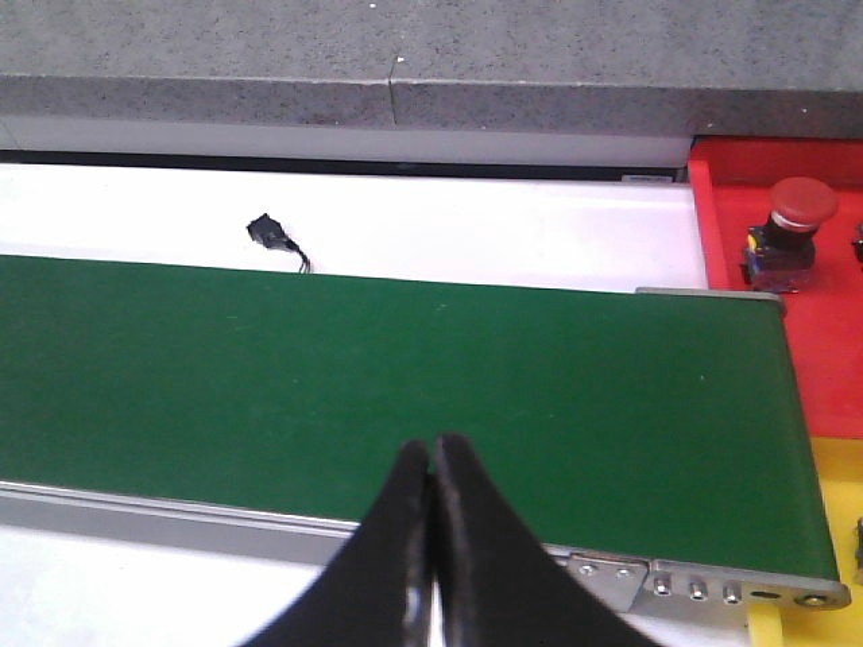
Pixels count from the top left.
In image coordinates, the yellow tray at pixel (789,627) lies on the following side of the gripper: right.
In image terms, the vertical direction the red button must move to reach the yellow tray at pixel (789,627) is down.
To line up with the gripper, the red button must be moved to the left in this image.
